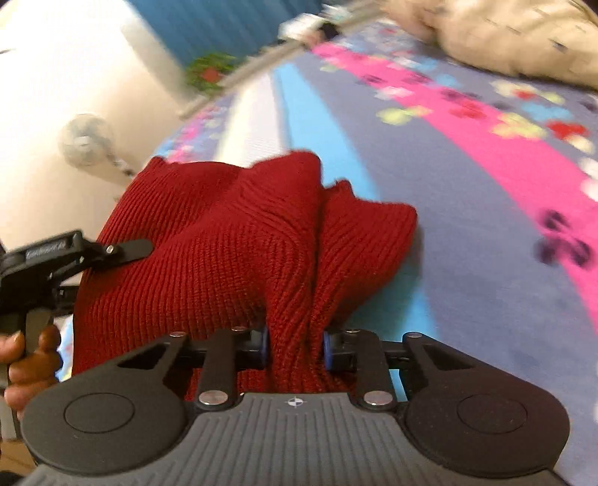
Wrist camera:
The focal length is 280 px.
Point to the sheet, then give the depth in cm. (467, 209), 22.6 centimetres
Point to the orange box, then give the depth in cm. Not in frame
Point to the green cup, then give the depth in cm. Not found
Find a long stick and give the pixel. No long stick visible
